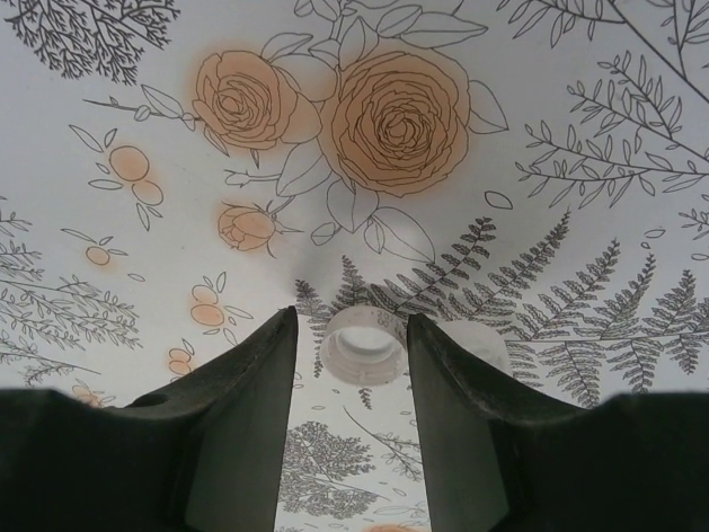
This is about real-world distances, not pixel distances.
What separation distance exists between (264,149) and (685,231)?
0.400 feet

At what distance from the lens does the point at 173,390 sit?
8.1cm

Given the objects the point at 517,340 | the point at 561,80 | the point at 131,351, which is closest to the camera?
the point at 561,80

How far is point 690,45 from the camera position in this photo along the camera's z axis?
0.098m

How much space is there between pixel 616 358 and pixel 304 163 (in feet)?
0.417

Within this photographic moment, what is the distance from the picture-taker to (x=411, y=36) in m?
0.103

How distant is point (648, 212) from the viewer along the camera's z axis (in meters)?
0.122

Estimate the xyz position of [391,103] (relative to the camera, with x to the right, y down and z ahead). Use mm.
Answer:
(10, -42, 113)

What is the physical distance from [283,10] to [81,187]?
3.38 inches

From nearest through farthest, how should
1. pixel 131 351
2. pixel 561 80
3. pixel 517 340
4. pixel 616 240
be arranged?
pixel 561 80, pixel 616 240, pixel 517 340, pixel 131 351

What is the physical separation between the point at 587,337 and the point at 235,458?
128 millimetres

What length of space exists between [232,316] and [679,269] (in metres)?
0.148

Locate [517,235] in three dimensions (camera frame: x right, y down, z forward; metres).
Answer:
(0.049, -0.009, 0.131)

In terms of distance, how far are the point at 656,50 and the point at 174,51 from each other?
0.115m

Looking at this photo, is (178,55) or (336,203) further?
(336,203)

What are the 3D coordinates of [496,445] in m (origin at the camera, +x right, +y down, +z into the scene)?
(0.017, 0.022, 0.054)

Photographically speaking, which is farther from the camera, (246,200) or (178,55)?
(246,200)

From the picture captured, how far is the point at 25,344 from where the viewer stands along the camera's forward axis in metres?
0.190

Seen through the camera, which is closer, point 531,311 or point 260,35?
point 260,35

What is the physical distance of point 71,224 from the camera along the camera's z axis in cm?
14.8

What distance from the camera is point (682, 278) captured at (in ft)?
0.439

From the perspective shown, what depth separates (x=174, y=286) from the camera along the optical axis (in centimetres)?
16.0

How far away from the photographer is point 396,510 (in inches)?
9.35
